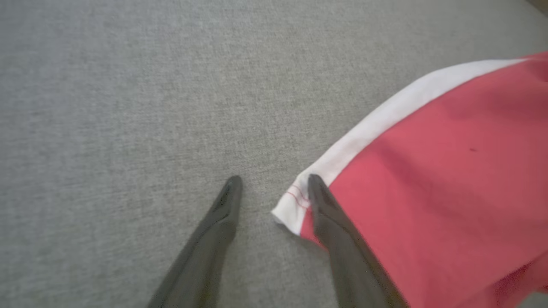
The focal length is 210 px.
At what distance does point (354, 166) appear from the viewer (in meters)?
0.109

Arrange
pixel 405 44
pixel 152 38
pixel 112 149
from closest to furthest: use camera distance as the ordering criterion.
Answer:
pixel 112 149 < pixel 152 38 < pixel 405 44

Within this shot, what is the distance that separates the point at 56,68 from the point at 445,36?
0.281 meters

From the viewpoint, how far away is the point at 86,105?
9.0 centimetres

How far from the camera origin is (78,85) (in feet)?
0.301

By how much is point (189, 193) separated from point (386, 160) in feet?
0.321

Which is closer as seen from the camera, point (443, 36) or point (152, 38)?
point (152, 38)

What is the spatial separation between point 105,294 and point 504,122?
20.2 centimetres

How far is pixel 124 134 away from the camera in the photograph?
0.296ft

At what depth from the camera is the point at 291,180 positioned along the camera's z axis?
0.339ft

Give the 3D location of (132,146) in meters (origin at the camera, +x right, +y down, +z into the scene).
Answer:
(-0.062, -0.007, 0.089)

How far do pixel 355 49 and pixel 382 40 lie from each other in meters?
0.031

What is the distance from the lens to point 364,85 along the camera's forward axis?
0.133 metres

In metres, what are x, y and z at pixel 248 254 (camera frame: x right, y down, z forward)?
(-0.011, 0.040, 0.090)

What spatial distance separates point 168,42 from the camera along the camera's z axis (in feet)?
0.359

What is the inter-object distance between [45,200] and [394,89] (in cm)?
19.3

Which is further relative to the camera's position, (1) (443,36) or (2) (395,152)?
(1) (443,36)

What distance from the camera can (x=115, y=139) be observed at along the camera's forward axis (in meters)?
0.089

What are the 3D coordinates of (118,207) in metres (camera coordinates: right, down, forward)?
(-0.062, 0.018, 0.082)

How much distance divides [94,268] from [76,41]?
0.108m

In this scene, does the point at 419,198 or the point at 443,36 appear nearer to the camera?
the point at 419,198

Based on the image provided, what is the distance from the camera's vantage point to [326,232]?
7.8 centimetres

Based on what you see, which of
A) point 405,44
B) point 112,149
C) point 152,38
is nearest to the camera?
point 112,149
